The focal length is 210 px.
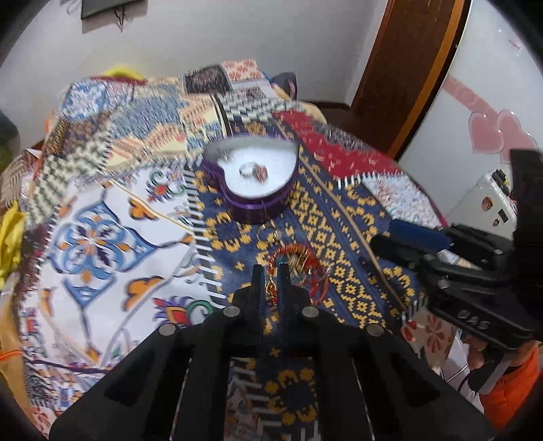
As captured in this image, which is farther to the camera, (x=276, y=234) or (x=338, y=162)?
(x=338, y=162)

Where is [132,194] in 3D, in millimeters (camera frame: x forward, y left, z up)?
(180, 145, 25)

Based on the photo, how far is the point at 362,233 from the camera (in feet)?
0.608

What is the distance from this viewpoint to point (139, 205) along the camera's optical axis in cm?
17.5

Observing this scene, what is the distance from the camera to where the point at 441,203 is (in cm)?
87.4

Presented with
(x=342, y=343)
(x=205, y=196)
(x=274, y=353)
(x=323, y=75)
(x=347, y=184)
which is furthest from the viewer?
(x=323, y=75)

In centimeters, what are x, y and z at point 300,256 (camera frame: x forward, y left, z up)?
(17.0, -2.3, -3.1)

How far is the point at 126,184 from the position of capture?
0.608 ft

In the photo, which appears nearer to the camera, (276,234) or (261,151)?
(276,234)

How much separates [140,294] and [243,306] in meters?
0.085

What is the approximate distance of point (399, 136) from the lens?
37.82 inches

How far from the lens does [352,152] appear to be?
0.273 meters

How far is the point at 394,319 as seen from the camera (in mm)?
136

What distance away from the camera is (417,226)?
14.5cm

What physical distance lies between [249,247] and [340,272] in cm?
7.9

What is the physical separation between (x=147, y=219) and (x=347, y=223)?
0.190m

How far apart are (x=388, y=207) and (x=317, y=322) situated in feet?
0.614

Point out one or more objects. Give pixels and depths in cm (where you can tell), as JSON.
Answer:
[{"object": "heart-shaped purple tin", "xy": [253, 176], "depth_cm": 19.0}, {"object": "gold-and-red dangling earring", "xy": [272, 288]}]
